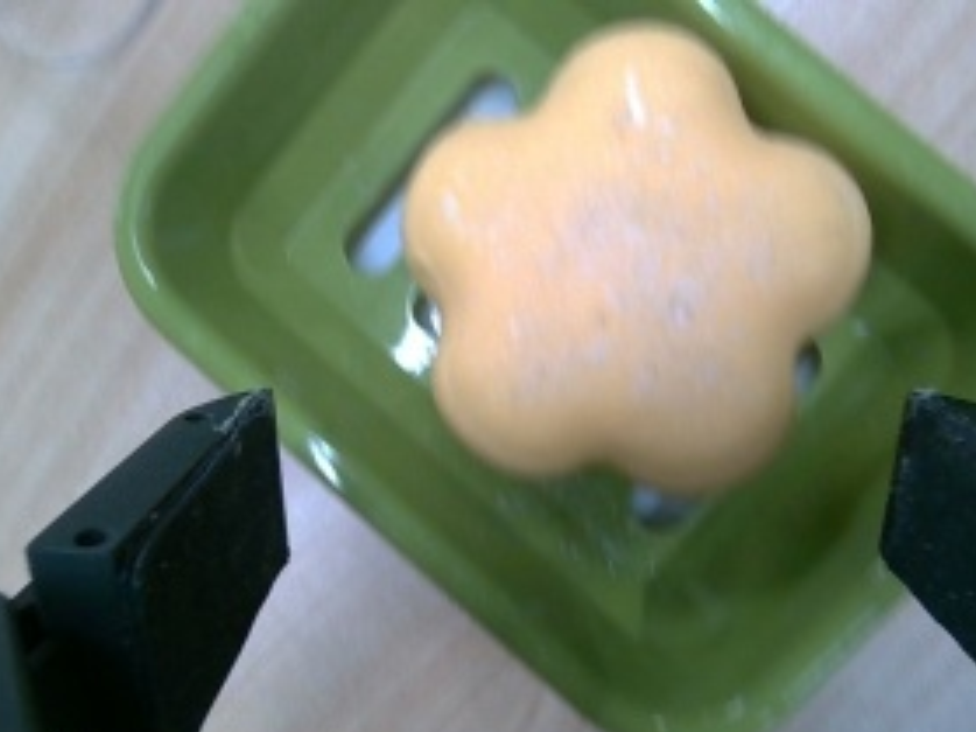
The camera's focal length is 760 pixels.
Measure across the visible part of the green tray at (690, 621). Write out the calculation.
Physical size: about 9.1 cm
Edge pixels: (381, 528), (807, 50)
Size in the image = sqrt((807 - 381)^2 + (528 - 50)^2) = 640 px
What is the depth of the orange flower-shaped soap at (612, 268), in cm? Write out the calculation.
Physical size: about 5.8 cm
Edge pixels: (457, 127), (786, 426)
Size in the image = sqrt((786 - 457)^2 + (426 - 127)^2) = 445 px
Depth = focal length * physical size / size in the image = 760 * 5.8 / 445 = 9.9 cm
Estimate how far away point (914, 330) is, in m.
0.12
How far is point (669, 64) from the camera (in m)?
0.09
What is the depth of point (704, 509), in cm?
13.2
